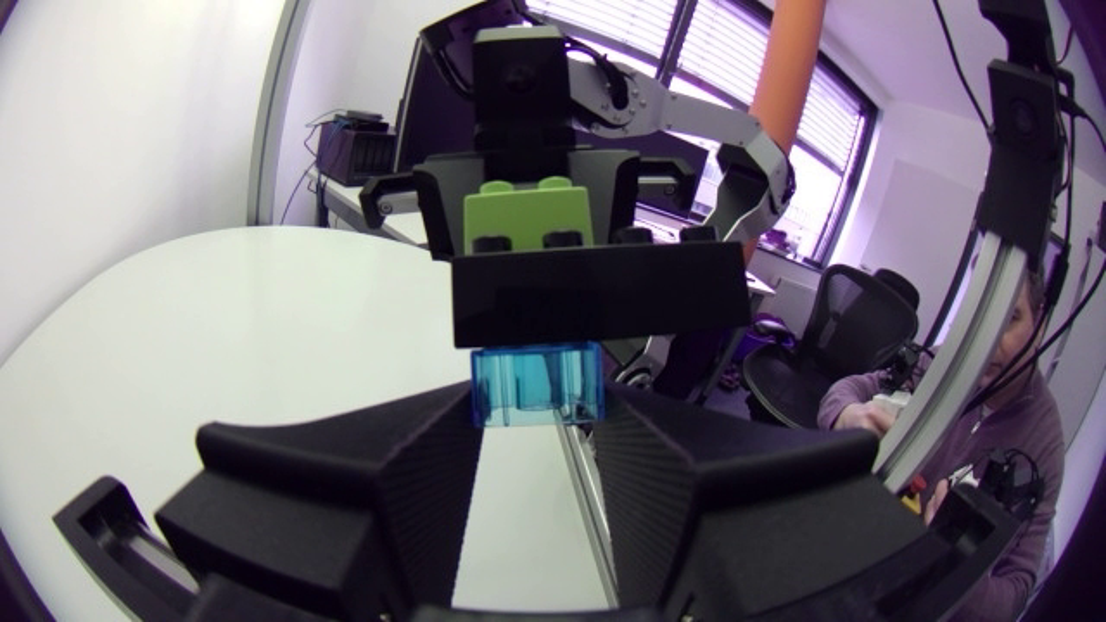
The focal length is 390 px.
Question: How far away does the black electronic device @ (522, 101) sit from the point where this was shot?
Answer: Somewhere near 16.8 cm.

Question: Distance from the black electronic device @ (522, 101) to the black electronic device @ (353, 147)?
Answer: About 120.2 cm, straight-line.

